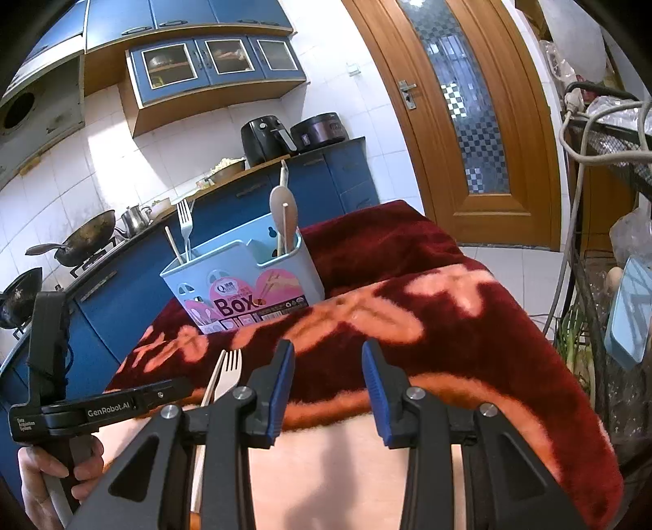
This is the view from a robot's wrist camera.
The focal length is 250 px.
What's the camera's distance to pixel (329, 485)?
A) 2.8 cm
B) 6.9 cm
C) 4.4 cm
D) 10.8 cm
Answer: D)
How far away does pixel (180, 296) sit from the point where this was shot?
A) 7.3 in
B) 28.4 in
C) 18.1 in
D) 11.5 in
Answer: D)
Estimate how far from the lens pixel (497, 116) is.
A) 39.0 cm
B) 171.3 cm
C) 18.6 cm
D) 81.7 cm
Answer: D)
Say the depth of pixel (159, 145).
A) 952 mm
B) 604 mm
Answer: A)
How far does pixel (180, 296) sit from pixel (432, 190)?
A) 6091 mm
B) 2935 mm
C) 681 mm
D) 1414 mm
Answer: D)
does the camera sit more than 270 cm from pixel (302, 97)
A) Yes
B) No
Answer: B)
